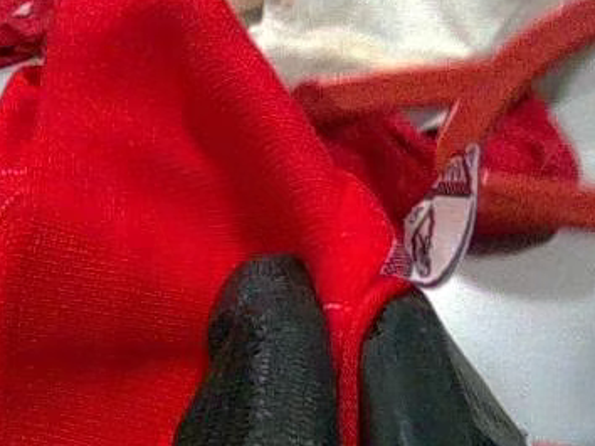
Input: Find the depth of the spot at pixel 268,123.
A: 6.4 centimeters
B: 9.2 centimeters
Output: B
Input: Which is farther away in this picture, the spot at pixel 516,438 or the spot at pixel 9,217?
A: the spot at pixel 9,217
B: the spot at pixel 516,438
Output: A
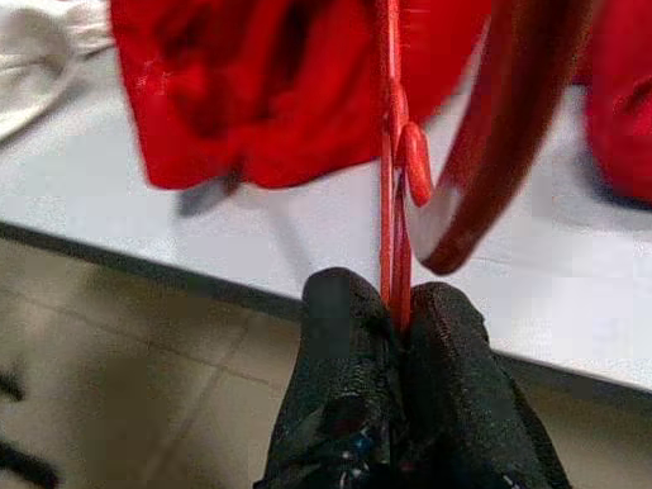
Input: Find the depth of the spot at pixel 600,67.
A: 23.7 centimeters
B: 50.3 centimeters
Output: A
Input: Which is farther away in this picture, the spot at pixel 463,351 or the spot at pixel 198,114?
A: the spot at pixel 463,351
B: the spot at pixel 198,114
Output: B
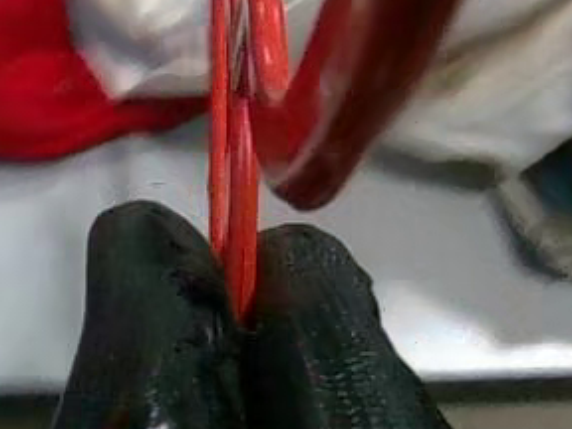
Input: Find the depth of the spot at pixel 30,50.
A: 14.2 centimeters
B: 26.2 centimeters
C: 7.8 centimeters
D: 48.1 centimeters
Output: B
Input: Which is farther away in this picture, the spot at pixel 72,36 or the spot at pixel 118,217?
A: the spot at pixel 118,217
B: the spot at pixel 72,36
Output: B
